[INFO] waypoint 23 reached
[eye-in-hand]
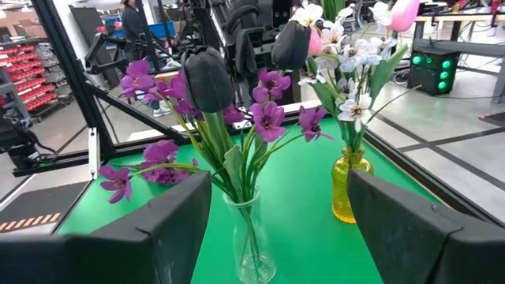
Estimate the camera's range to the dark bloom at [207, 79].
0.5 feet
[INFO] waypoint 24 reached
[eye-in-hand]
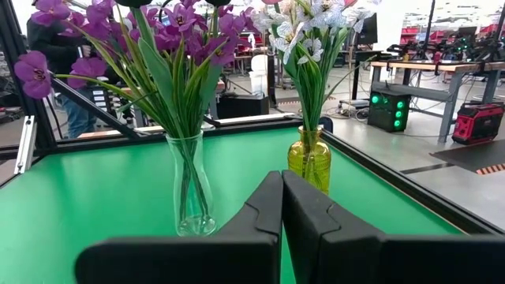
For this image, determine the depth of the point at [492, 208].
6.3 feet
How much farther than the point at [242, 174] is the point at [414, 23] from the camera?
11.7 feet
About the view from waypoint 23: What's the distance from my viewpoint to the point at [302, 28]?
0.8 feet
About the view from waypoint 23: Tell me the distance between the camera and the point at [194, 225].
0.3 feet
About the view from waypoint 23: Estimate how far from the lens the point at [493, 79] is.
11.5 feet
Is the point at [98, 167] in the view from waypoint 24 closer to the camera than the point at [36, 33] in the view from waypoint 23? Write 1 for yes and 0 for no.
1
